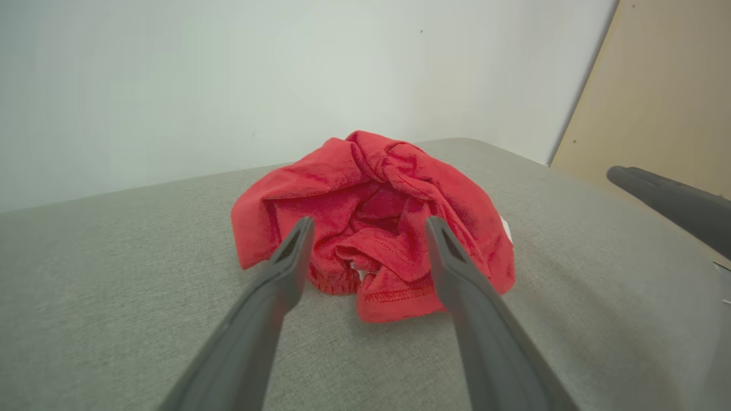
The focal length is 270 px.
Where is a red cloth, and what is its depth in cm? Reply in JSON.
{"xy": [369, 184], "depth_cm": 21.5}
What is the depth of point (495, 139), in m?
0.927
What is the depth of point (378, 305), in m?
0.168
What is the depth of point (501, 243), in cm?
21.5
